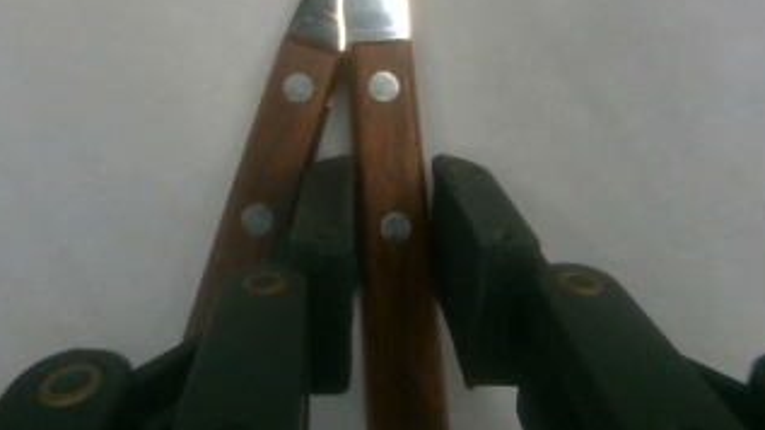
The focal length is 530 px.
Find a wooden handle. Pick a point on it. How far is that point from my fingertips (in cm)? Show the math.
Where the fingertips would meet: pixel (387, 202), depth ≈ 11.2 cm
Wooden handle: pixel (406, 399), depth ≈ 8.7 cm
Ahead = object depth - fingertip depth = 8.7 - 11.2 = -2.5 cm
Right of the fingertips ≈ 0.1 cm
Down from the fingertips ≈ 3.1 cm
Straight-line distance = sqrt(ahead^2 + right^2 + down^2) = sqrt((-2.5)^2 + 0.1^2 + 3.1^2) = 4.0 cm
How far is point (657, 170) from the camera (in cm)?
11.3
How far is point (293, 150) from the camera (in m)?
0.090
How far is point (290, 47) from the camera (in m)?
0.091
